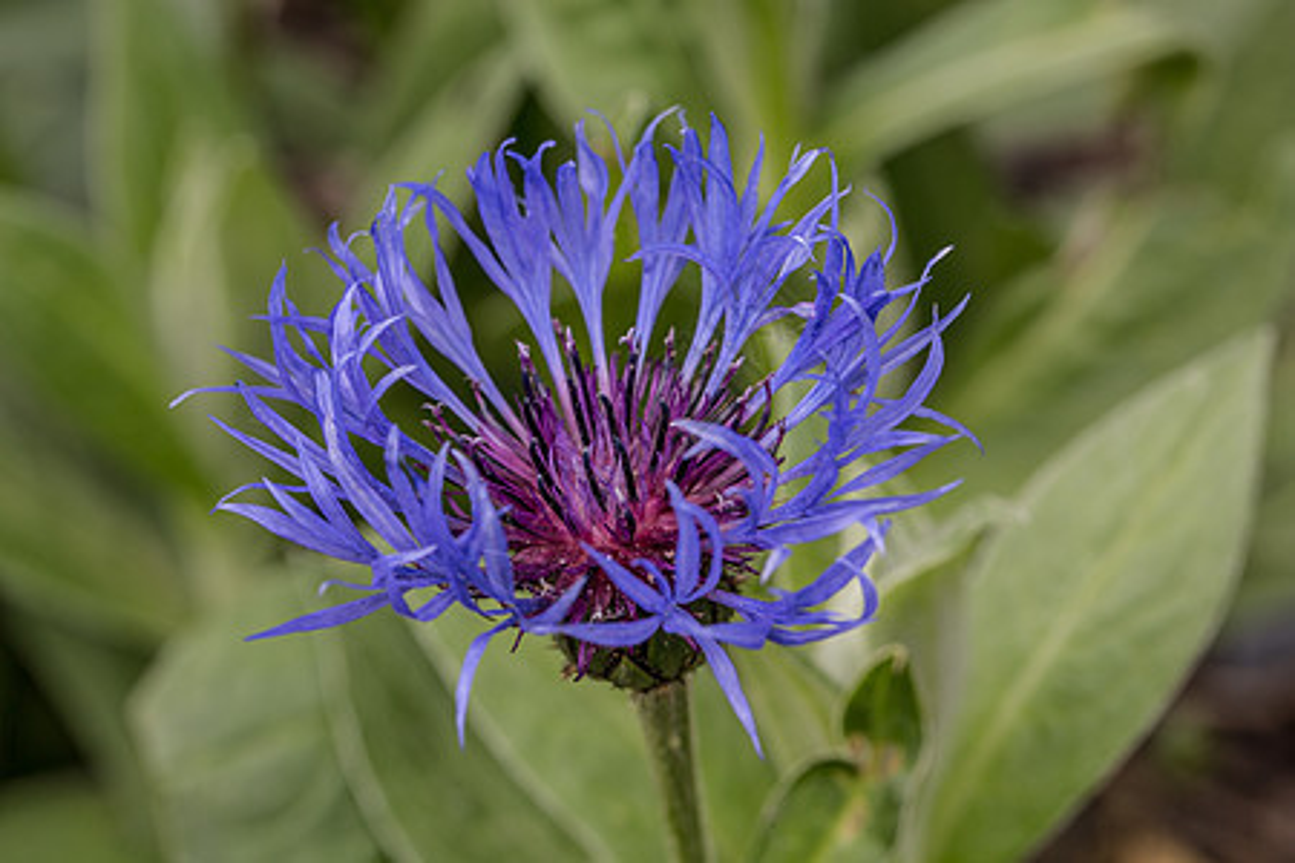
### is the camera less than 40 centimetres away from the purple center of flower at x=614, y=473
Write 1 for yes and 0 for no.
1

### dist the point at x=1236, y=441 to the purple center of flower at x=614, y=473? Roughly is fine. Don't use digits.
Eight centimetres

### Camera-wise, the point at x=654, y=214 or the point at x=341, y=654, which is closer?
The point at x=654, y=214

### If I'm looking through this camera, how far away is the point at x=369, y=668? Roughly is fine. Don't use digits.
Twenty-six centimetres

